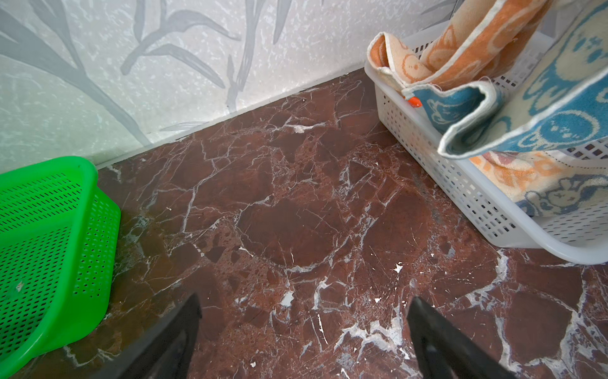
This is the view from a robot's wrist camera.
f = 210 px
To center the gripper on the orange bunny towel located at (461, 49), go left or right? right
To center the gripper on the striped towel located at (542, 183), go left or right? right
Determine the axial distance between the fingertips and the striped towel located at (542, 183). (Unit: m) 0.191
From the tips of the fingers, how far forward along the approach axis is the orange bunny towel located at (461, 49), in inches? 7.9
